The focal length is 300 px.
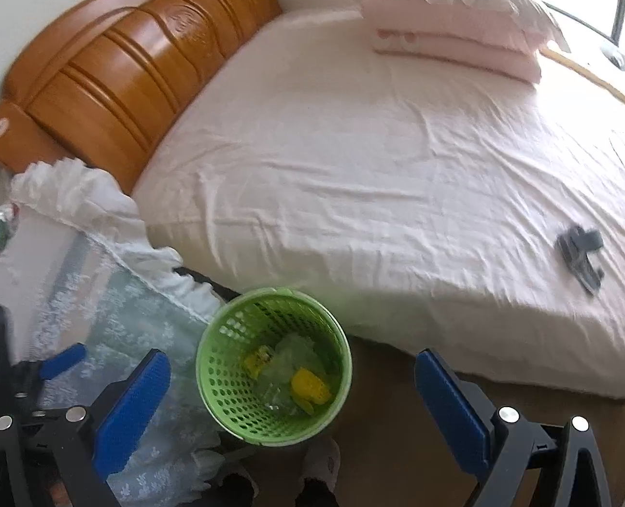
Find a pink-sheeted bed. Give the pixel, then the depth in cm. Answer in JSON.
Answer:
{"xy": [389, 168], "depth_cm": 62.5}

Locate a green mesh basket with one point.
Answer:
(220, 385)

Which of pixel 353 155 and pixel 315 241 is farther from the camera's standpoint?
pixel 353 155

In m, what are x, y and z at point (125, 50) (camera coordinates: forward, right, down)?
(0.608, -0.545, -0.629)

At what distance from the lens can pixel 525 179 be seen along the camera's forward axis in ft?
1.831

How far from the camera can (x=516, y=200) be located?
0.538m

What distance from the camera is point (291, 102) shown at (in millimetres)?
792

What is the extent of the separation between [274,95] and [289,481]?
1.253 metres

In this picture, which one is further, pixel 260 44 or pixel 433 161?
pixel 260 44

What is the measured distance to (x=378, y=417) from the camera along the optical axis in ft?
2.741

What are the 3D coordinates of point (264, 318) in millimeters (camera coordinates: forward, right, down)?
(584, -96, 130)

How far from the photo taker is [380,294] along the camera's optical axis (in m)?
0.505

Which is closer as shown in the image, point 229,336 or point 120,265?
point 120,265

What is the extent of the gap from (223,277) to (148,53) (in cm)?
76.4

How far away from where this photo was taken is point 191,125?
82.7 centimetres

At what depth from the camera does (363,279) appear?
0.517 meters

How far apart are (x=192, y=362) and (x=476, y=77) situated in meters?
1.127

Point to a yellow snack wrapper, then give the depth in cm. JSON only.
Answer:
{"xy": [257, 360], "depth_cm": 61.8}

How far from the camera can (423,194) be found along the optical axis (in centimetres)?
58.1

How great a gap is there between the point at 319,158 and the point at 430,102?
1.252 ft

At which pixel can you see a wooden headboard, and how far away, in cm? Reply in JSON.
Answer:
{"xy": [123, 72], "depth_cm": 62.5}

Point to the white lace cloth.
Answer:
[119,318]
